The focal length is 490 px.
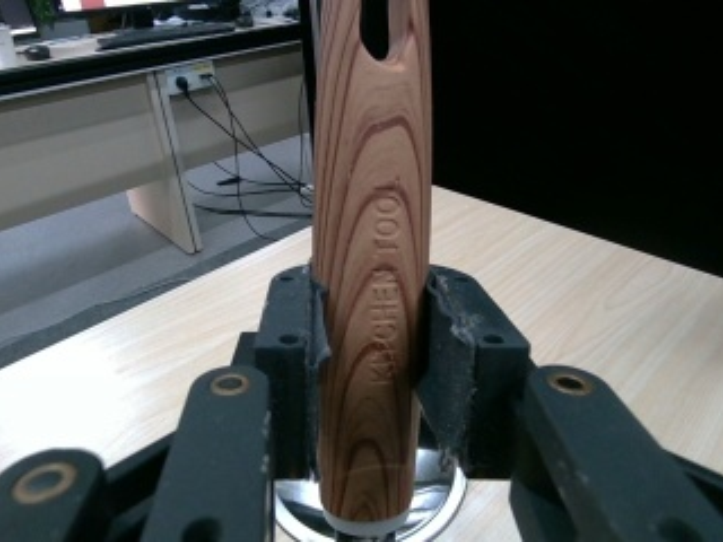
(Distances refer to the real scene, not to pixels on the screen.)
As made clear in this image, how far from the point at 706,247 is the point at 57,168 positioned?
4.808 ft

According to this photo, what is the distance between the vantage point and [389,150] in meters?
0.09

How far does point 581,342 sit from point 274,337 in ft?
1.35

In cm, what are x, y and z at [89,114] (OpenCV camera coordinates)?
(-75.0, -43.3, 129.0)

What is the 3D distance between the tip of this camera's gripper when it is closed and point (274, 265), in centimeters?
45.0

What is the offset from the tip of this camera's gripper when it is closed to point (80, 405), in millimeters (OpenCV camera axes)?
(-231, 103, 266)

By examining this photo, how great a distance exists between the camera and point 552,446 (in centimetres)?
6.3

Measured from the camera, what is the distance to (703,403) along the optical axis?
37.0 centimetres

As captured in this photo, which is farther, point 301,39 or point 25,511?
point 301,39

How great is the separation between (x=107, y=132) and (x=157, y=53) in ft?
1.58

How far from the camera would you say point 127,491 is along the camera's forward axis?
63 millimetres

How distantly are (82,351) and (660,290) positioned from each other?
552 mm

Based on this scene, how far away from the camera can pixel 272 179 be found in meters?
2.11

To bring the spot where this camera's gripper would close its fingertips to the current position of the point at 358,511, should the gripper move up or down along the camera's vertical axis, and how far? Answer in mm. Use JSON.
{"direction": "down", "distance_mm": 47}

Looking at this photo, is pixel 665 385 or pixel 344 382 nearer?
pixel 344 382

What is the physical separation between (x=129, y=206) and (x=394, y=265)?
7.147 ft

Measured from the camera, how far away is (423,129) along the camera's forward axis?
9.1 cm

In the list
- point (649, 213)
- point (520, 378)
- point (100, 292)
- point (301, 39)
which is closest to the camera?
point (520, 378)

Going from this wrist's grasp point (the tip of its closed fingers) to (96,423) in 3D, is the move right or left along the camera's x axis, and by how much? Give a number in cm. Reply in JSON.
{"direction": "left", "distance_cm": 20.9}

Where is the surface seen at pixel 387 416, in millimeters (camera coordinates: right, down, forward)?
(5, 30, 100)

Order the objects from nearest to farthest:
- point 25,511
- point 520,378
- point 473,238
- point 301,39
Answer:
point 25,511, point 520,378, point 473,238, point 301,39

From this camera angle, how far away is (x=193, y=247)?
5.514 feet

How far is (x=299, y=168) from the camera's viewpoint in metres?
2.05

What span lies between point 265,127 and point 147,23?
0.51m

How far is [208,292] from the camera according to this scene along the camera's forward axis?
1.671 ft

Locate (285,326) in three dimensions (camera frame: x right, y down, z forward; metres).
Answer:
(-0.013, 0.009, 0.081)

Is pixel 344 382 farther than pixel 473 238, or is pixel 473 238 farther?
pixel 473 238
